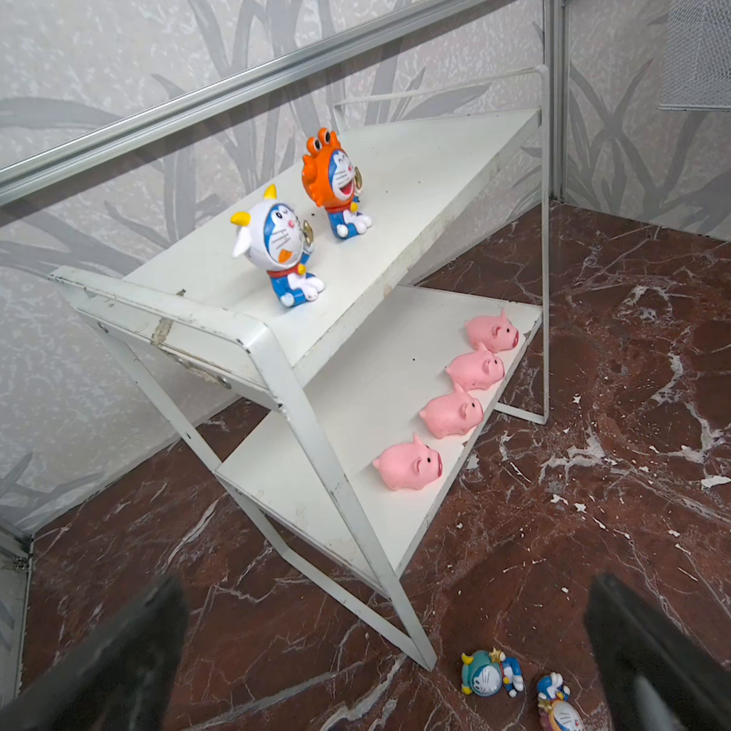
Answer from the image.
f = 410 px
Query: Camera's view: is leftward or rightward the way to push the teal-capped figurine at [492, 671] so it ends up touching the orange-capped figurine at [334, 181]?
(a) rightward
(b) leftward
Result: b
Query: With pixel x growing to the right, is the x of the teal-capped figurine at [492, 671] minus the x of the orange-capped figurine at [334, 181] positive or negative?
(a) negative
(b) positive
Result: b
